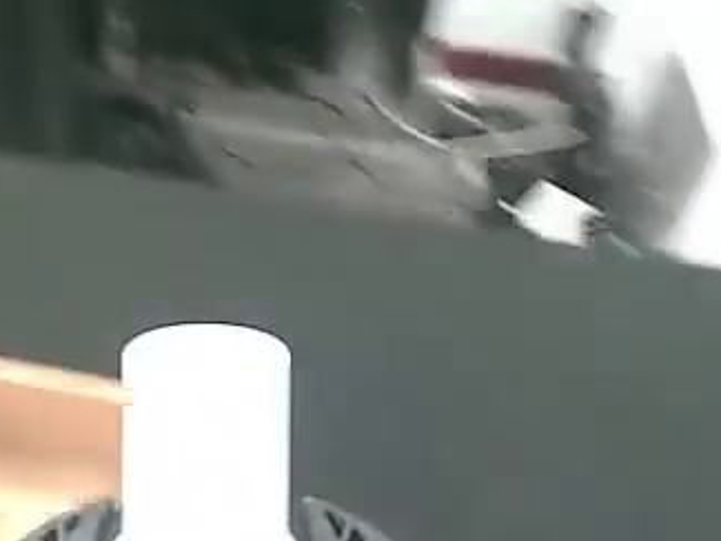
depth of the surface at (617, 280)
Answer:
The surface at (617, 280) sits about 53 centimeters away.
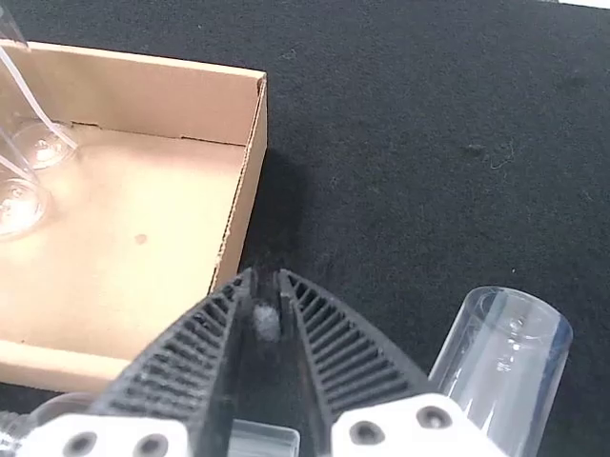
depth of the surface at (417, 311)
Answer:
The surface at (417, 311) sits about 21 centimeters away.
